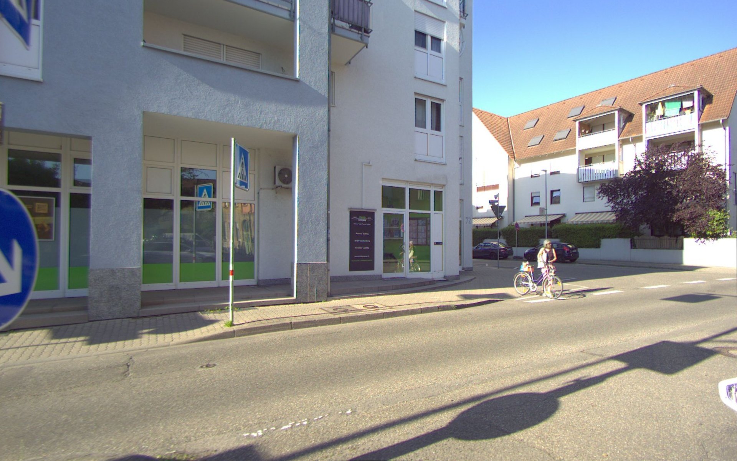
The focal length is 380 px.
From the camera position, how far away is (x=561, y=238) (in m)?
31.0

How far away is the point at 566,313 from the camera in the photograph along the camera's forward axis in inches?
368

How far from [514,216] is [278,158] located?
110 ft

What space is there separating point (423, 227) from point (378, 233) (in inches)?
101

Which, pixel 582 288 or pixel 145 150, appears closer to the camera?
pixel 145 150

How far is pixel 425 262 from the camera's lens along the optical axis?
14.2 m

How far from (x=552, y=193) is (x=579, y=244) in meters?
7.54

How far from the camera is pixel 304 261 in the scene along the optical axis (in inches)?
359

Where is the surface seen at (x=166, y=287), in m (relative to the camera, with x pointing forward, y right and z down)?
(9.30, -5.04, 1.29)

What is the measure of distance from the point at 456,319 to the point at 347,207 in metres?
4.73

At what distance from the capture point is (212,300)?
32.2 feet

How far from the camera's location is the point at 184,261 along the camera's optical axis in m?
9.56

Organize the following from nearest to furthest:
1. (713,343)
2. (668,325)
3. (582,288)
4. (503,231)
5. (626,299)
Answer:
1. (713,343)
2. (668,325)
3. (626,299)
4. (582,288)
5. (503,231)

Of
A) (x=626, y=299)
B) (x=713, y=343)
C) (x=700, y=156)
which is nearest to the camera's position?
(x=713, y=343)

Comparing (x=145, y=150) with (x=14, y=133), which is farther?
(x=145, y=150)

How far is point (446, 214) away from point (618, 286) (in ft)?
22.3

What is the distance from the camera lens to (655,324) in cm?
785

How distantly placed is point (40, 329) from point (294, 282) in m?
7.31

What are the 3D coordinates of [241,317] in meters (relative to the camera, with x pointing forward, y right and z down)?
(8.55, -2.94, 1.84)

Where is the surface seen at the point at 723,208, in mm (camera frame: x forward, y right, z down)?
(25788, 24029, -1609)

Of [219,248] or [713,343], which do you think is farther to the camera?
[219,248]

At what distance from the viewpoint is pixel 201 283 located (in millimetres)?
9709

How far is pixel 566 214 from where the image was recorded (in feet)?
113
